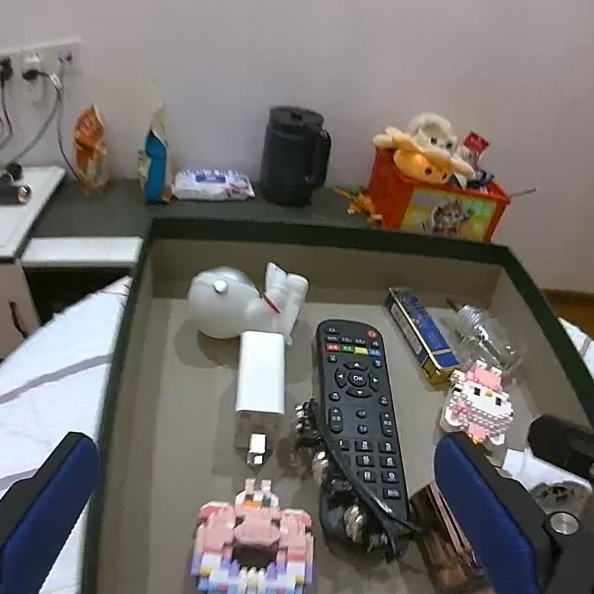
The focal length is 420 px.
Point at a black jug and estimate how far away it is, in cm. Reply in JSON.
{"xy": [292, 157], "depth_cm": 90.7}
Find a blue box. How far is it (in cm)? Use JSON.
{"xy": [421, 332], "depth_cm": 27.0}
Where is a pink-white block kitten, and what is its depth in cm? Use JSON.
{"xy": [479, 405], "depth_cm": 21.5}
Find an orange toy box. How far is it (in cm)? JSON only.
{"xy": [435, 196], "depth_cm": 90.0}
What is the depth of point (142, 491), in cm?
18.9
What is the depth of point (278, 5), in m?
0.769
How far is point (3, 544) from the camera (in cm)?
6.0
